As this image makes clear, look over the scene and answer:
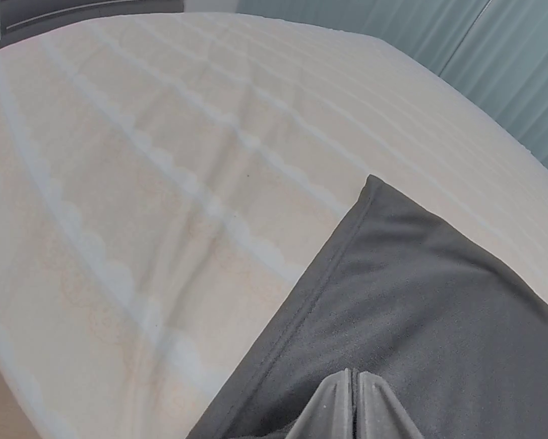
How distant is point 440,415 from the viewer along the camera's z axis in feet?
0.357

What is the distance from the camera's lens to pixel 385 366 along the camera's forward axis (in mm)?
128

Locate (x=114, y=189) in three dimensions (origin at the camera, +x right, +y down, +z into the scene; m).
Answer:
(-0.109, -0.021, 0.174)

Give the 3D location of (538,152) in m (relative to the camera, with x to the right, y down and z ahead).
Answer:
(1.419, -0.434, 0.958)

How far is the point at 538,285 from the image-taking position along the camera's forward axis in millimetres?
208

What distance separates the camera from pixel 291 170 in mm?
226

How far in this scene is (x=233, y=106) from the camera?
0.268 meters

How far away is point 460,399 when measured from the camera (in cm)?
11.5

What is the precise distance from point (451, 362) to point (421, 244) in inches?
3.87

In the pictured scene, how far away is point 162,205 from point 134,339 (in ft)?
0.279

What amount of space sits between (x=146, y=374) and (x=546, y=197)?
86.1 cm

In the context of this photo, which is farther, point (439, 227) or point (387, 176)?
point (387, 176)

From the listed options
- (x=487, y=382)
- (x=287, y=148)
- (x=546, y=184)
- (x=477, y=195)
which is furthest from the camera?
(x=546, y=184)

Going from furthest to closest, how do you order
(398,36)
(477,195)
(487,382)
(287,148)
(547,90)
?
(398,36) > (547,90) > (477,195) > (287,148) > (487,382)

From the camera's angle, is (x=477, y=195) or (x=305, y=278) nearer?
(x=305, y=278)

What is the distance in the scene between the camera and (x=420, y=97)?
0.528 meters

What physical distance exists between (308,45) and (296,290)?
558 millimetres

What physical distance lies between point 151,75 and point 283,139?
172 millimetres

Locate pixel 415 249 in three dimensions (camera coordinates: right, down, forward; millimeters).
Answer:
(113, 23, 189)

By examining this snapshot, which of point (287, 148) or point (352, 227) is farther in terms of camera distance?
point (287, 148)

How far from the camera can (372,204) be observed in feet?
0.680

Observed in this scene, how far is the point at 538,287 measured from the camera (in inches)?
8.08

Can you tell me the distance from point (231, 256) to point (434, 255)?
0.525 ft
